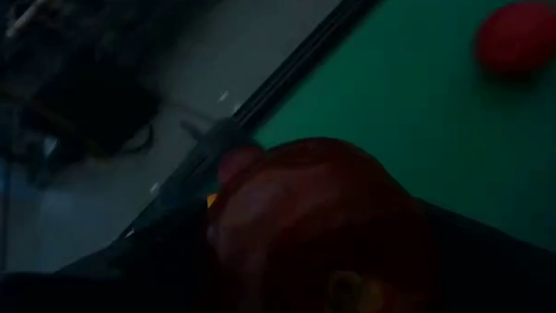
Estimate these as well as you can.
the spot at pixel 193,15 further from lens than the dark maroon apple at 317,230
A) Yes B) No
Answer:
A
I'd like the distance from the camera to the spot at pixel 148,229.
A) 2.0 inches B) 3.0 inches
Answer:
B
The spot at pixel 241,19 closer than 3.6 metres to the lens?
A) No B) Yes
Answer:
B
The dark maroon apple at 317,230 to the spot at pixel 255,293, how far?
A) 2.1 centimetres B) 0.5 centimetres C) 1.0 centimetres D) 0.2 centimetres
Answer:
A
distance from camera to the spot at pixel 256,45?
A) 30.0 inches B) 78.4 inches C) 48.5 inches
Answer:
B
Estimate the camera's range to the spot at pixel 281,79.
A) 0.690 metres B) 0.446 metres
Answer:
B
